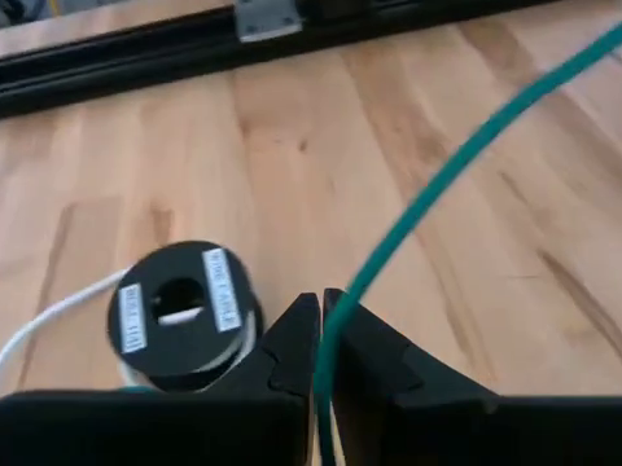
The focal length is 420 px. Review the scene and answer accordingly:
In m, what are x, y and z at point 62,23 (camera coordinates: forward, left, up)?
(0.450, 0.277, 0.233)

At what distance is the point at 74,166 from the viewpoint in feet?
0.99

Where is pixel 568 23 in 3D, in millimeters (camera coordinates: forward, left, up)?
(342, -202, 165)

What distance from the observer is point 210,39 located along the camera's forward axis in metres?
0.37

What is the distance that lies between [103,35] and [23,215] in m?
0.20

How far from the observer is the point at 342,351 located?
8.3 centimetres

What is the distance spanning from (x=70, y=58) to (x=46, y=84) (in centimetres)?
4.4

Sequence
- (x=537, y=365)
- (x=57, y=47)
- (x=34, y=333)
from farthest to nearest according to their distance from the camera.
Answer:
(x=57, y=47) > (x=34, y=333) > (x=537, y=365)

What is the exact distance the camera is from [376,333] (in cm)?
7.9

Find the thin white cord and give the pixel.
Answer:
[31,326]

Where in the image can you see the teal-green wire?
(477, 143)

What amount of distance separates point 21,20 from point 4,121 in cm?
259.3

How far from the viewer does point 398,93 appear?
0.31 m

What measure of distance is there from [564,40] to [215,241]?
0.991 feet

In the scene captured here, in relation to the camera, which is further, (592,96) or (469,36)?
(469,36)

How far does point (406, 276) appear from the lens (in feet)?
0.73

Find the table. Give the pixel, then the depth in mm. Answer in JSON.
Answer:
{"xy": [412, 168], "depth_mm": 267}

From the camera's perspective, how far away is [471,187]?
254 millimetres

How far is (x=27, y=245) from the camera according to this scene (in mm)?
260

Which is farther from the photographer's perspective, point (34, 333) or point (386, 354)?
point (34, 333)
